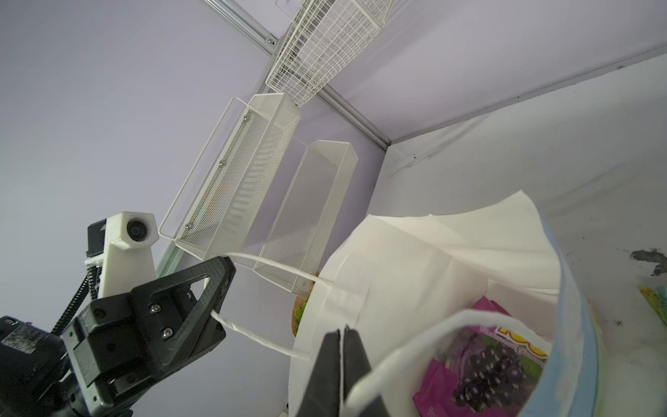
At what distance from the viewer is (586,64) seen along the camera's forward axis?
1.304ft

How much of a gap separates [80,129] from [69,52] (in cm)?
13.0

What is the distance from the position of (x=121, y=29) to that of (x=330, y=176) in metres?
0.513

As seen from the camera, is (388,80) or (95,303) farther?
(388,80)

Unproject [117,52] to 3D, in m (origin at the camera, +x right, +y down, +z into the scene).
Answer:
(-0.416, -0.282, 0.485)

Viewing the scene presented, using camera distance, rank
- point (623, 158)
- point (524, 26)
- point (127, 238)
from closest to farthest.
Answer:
1. point (127, 238)
2. point (623, 158)
3. point (524, 26)

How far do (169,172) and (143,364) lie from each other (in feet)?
1.433

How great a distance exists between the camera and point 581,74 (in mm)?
412

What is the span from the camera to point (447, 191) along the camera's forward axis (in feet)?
1.711

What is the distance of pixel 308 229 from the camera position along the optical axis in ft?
2.136

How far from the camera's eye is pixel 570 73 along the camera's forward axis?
1.371 ft

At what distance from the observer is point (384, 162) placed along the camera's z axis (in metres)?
0.761

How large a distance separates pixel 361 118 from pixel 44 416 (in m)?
0.752

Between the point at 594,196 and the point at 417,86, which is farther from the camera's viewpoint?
the point at 417,86

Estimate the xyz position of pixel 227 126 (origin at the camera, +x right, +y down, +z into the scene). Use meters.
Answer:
(-0.242, -0.177, 0.577)

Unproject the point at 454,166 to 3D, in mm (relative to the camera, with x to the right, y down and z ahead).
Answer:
(261, -86, 532)

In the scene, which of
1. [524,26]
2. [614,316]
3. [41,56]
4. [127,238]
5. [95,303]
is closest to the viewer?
[95,303]

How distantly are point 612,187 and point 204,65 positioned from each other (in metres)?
0.741

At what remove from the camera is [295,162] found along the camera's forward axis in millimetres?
658

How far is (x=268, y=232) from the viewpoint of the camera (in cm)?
61.7

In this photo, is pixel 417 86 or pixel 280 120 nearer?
pixel 280 120

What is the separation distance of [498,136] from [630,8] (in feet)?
0.697

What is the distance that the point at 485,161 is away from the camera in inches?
18.85
